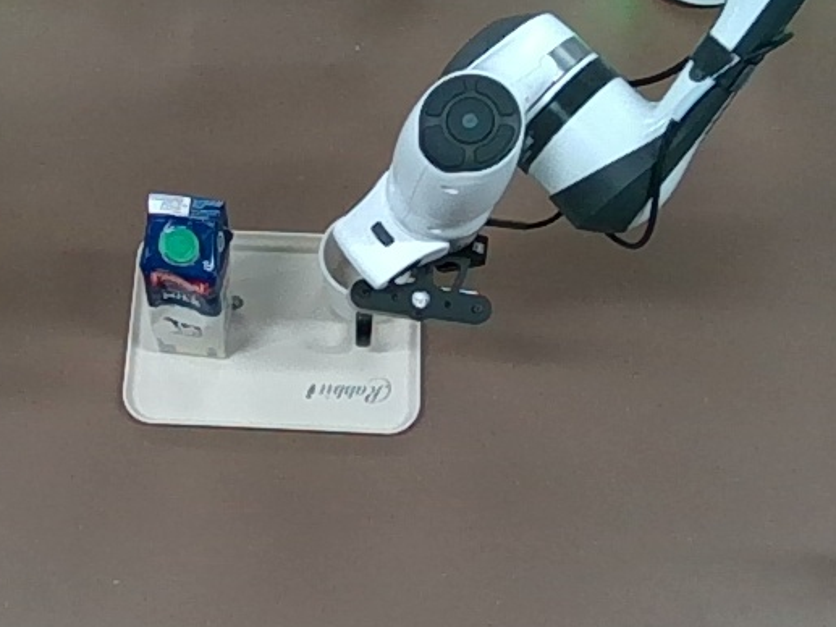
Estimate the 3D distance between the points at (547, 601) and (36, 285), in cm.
62.0
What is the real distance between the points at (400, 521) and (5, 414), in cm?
42.0
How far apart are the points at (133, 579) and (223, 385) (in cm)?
21.6
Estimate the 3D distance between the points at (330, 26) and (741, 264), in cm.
53.1
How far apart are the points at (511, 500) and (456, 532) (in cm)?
6.6
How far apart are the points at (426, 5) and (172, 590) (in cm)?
74.2
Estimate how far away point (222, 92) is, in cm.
123.6
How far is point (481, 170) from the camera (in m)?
0.713
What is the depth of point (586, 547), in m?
1.044
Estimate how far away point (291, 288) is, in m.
1.146
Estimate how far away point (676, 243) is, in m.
1.158
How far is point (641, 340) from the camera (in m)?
1.120
